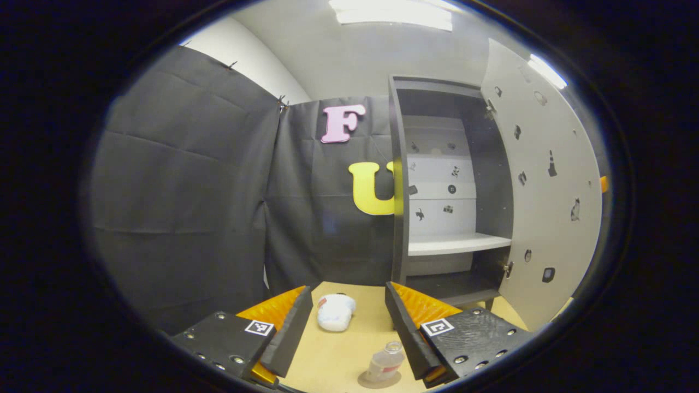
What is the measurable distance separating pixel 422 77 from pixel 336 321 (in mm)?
1019

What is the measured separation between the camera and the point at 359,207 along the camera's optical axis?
3.061 feet

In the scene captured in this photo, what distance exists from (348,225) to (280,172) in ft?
1.853

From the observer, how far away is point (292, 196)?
3.306 feet

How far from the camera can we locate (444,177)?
69.3 centimetres

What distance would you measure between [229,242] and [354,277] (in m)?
0.731

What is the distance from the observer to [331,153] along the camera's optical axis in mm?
1026

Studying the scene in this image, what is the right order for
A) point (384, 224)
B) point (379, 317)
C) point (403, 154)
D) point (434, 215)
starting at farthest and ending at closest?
point (384, 224)
point (434, 215)
point (379, 317)
point (403, 154)

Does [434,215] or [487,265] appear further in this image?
[434,215]

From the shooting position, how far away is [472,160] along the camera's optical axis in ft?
2.129

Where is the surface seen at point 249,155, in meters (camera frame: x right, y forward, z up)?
(-0.599, 0.910, 0.295)

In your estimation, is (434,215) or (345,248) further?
(345,248)

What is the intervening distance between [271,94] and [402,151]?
1.244 meters

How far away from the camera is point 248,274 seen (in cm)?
79.7

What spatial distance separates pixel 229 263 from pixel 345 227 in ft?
2.257

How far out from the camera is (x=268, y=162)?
1046 millimetres

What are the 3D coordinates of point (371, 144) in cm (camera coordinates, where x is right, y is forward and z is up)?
(13.8, 100.3, 36.8)

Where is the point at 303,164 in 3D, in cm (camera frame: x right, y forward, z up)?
(-28.1, 103.5, 24.3)

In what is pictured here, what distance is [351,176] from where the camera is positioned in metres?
0.976

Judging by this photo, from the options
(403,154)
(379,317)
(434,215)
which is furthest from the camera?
(434,215)

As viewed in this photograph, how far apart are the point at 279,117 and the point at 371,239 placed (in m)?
1.187

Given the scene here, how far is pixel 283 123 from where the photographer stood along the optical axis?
1.110 metres
